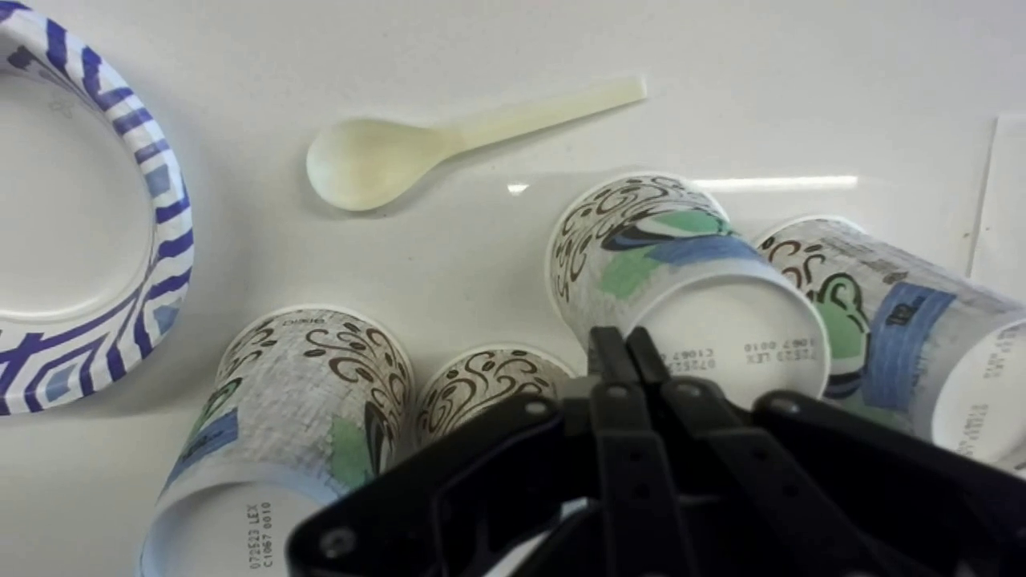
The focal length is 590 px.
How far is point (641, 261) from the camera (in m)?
0.186
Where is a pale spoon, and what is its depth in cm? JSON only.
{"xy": [377, 163], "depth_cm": 24.4}
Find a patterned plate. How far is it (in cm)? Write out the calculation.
Position in the image: (172, 241)
Edges: (97, 54), (97, 392)
Size in pixels = 392 − 54 = 338 px
Physical size ≈ 12.3 cm
Distance from the camera = focal length × physical size ÷ size in pixels = 590 × 12.3 ÷ 338 = 21.5 cm
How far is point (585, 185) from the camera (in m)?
0.268
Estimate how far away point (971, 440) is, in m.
0.202
